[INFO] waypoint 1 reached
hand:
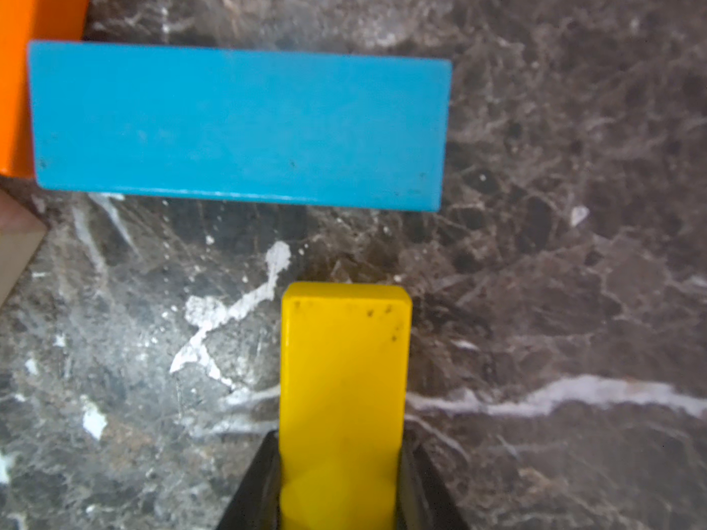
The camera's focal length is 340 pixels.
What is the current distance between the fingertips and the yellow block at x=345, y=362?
3.4 cm

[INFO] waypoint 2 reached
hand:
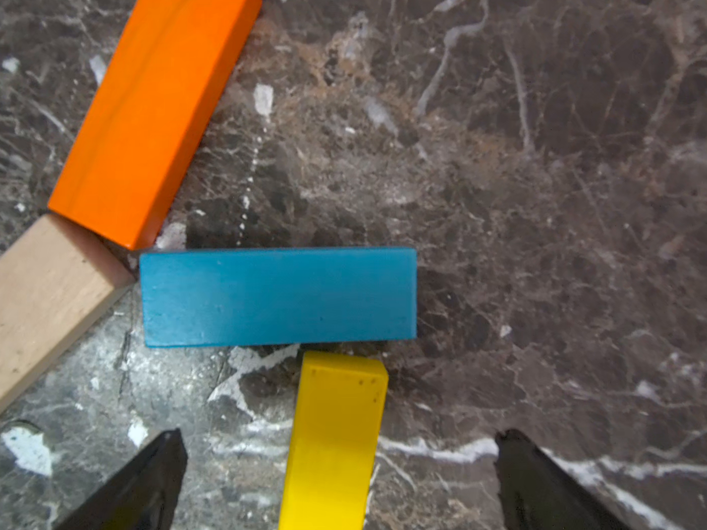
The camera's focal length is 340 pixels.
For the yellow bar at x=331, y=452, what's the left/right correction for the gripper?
0.3 cm to the left

